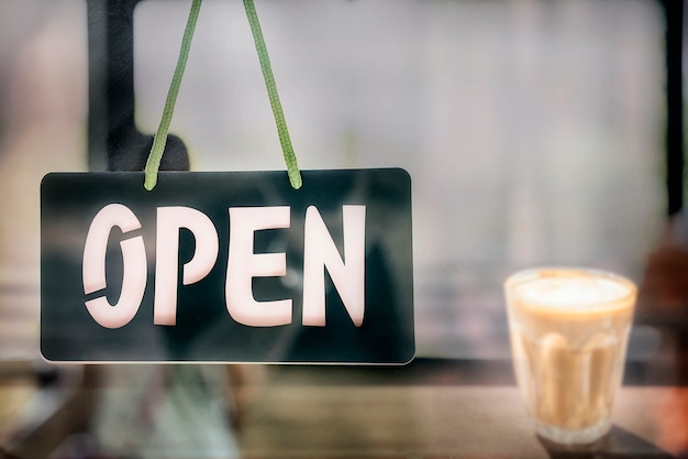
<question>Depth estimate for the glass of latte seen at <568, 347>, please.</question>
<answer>approx. 45.8 cm</answer>
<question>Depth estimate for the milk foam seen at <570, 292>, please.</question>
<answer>approx. 46.9 cm</answer>
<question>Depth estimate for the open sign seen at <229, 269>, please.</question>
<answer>approx. 48.0 cm</answer>
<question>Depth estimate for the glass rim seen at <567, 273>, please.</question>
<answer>approx. 47.7 cm</answer>
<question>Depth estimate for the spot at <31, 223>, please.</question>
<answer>approx. 49.8 cm</answer>
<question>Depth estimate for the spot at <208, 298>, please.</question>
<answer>approx. 48.2 cm</answer>
